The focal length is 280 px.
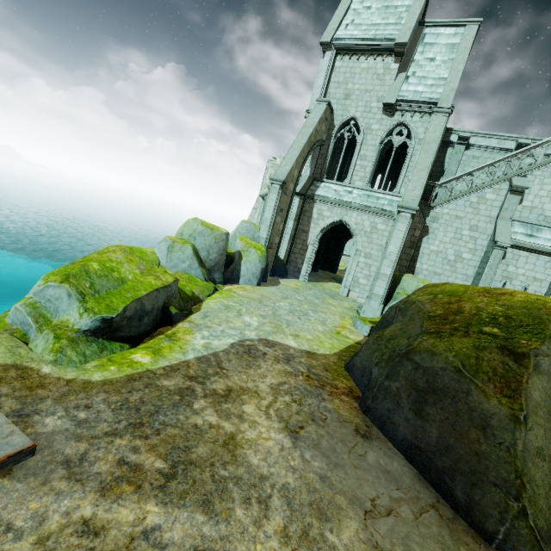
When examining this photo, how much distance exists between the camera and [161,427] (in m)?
4.11

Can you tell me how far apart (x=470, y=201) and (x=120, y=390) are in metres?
19.8

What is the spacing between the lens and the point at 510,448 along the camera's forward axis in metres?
4.16

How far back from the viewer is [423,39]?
18109 mm

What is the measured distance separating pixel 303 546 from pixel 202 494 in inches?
50.0

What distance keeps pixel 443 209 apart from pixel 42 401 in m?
20.1

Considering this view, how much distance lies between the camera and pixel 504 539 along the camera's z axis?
3609 millimetres

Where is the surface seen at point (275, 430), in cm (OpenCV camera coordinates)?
(1, 263, 468)

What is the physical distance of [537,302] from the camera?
6316mm

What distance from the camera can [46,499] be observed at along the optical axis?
9.11 ft

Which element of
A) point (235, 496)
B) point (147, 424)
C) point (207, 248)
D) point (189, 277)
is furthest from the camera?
point (207, 248)

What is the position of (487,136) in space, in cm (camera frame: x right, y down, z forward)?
(1379, -904, 1791)

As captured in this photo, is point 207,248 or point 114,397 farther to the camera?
point 207,248

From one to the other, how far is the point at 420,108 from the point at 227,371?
19.0 meters

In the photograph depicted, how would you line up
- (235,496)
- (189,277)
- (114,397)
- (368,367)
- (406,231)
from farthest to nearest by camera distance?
(406,231), (189,277), (368,367), (114,397), (235,496)

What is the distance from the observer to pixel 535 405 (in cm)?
459

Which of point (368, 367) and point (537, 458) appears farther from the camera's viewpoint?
point (368, 367)

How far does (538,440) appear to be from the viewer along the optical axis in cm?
429

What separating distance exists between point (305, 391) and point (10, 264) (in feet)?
122

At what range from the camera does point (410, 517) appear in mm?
3754

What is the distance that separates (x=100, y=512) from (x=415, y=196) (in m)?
14.8

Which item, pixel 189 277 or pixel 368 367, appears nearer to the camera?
pixel 368 367

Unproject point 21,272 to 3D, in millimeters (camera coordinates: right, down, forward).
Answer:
(-25970, -309, 28219)
